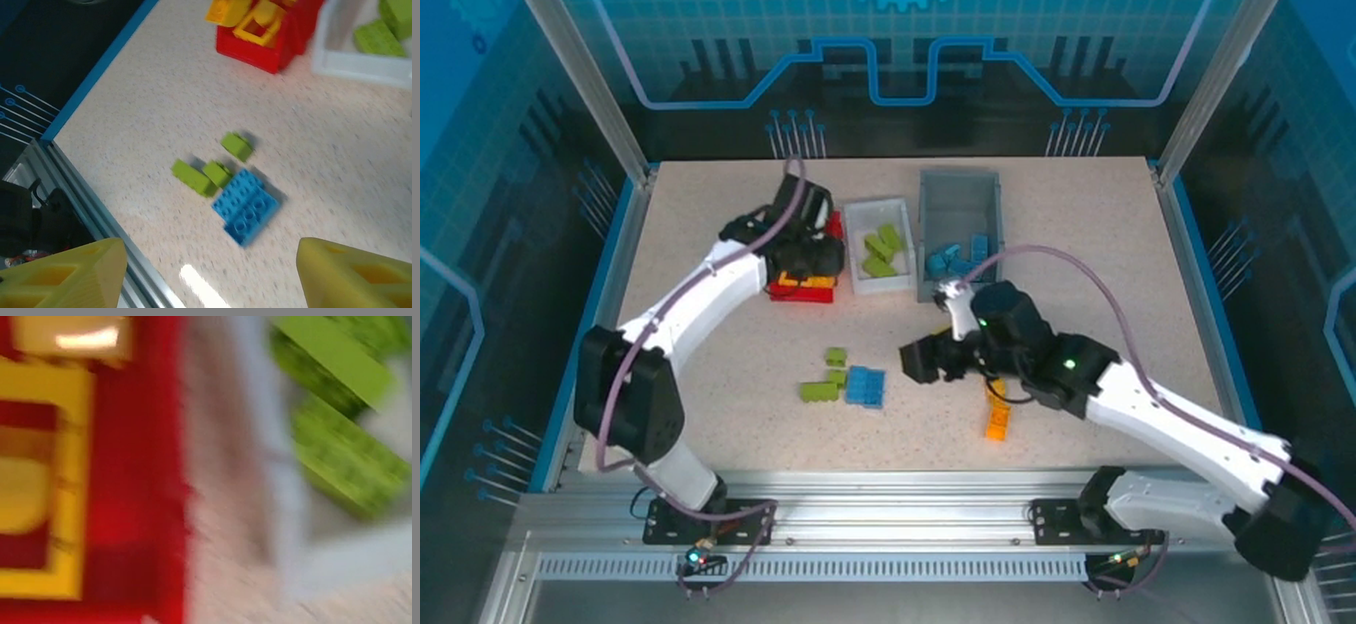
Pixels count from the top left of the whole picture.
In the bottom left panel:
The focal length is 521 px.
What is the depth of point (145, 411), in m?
0.25
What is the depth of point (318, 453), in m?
0.24
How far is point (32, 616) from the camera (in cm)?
20.0
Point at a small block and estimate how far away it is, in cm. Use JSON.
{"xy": [69, 332], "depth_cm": 21.9}
